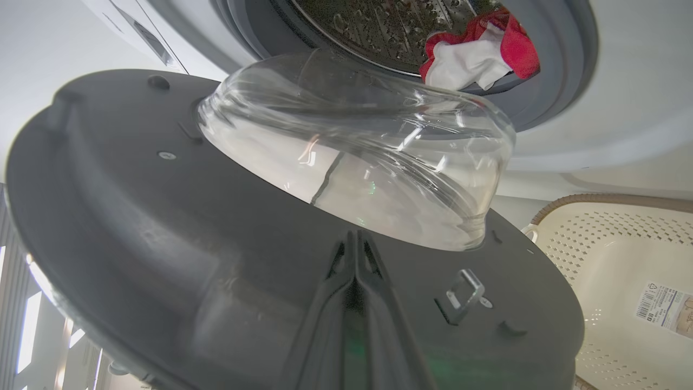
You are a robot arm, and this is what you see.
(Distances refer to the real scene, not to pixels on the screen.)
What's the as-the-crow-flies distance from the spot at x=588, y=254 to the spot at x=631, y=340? about 12.9 centimetres
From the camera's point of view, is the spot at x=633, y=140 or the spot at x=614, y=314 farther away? the spot at x=614, y=314
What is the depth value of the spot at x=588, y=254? about 35.0 centimetres
